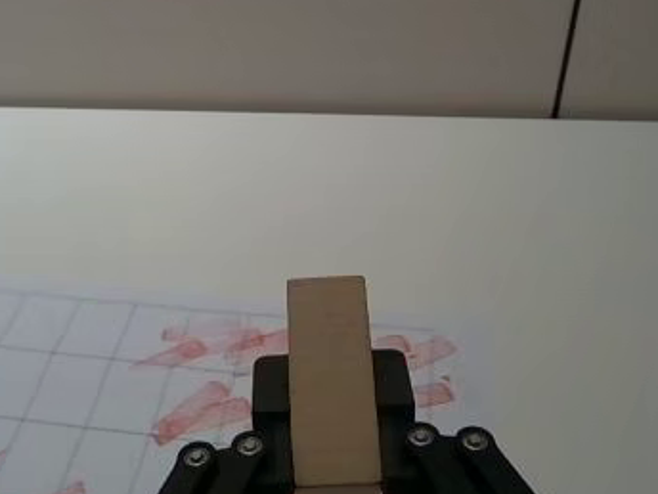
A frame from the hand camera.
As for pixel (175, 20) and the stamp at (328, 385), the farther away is pixel (175, 20).
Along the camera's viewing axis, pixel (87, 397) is 15 inches out.
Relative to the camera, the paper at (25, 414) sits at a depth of 15 inches.
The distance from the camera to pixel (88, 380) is 15 inches.
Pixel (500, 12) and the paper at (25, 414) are 14 inches apart.
